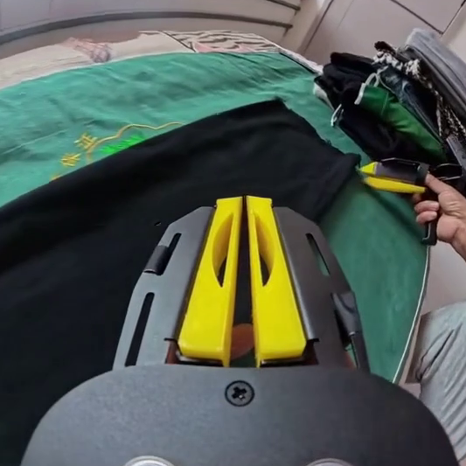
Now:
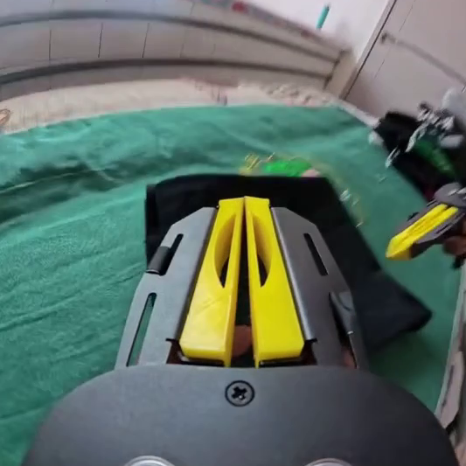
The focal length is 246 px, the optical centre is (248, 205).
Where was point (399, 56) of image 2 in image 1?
[368, 2]
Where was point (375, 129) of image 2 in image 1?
[318, 78]
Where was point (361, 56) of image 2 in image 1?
[324, 1]
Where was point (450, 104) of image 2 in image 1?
[416, 43]
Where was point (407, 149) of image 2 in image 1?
[357, 101]
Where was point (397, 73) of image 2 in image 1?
[364, 20]
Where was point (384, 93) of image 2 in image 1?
[347, 40]
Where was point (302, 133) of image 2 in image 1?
[201, 86]
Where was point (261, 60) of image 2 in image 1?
[201, 7]
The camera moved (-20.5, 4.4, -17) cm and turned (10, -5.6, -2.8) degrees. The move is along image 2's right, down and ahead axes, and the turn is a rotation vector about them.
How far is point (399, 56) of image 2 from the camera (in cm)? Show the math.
Match in image 1: (368, 2)
Lens distortion: too large to triangulate
Depth ~ 185.3 cm
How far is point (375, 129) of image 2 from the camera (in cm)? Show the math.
Match in image 1: (318, 78)
Lens distortion: too large to triangulate
Depth ~ 88.3 cm
